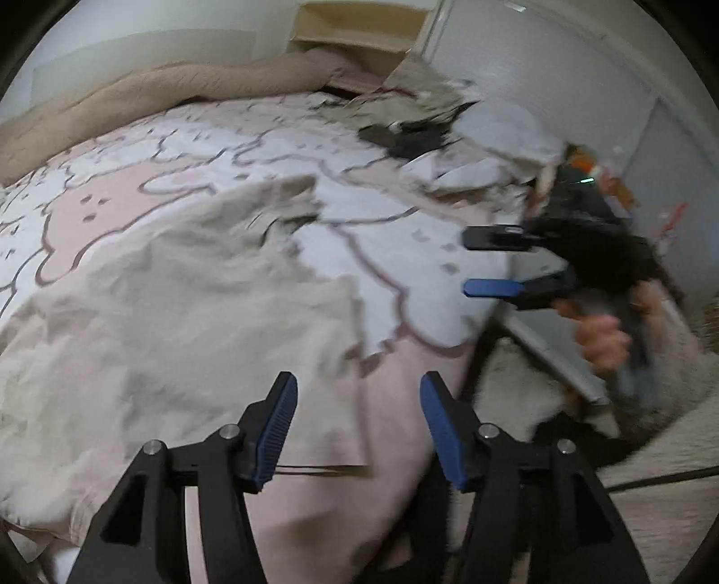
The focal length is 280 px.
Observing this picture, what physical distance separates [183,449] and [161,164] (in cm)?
55.1

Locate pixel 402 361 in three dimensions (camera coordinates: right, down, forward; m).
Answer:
(0.039, 0.047, 0.223)

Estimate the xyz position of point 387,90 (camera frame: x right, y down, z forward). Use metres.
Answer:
(0.123, -0.831, 0.822)

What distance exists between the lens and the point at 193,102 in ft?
2.314

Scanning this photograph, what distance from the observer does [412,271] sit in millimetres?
306

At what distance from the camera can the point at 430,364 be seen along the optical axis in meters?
0.229

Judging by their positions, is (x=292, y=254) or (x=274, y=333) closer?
(x=274, y=333)

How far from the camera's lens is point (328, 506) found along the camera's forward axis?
13.8cm

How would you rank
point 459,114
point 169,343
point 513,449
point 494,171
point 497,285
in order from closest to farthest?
point 513,449, point 169,343, point 497,285, point 494,171, point 459,114

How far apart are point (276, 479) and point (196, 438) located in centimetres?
5.8

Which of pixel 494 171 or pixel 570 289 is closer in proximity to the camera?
pixel 570 289

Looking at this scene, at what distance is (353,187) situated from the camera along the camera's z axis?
443 mm

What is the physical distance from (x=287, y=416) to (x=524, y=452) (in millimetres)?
87

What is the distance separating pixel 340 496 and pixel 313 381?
0.085m

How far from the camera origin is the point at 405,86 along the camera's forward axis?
31.66 inches

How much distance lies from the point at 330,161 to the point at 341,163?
0.075ft

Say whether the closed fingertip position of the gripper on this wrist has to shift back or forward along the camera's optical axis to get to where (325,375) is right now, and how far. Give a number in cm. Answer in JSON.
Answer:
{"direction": "forward", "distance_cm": 6.9}

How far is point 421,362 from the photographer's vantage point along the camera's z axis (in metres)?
0.227

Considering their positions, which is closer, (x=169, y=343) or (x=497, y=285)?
(x=169, y=343)

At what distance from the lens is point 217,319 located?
20.7 cm

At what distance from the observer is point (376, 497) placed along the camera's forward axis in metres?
0.150

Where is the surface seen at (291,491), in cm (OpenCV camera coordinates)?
(-4.0, 11.6, 13.9)

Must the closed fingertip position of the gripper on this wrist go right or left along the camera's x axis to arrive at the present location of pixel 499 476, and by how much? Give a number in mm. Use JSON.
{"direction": "right", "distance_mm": 37}

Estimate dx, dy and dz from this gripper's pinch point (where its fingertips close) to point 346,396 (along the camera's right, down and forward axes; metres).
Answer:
(-0.006, 0.032, 0.061)

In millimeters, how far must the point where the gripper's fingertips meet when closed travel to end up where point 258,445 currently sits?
67

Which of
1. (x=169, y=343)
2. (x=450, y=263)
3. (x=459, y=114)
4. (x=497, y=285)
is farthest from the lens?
(x=459, y=114)

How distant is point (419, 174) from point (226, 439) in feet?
1.653
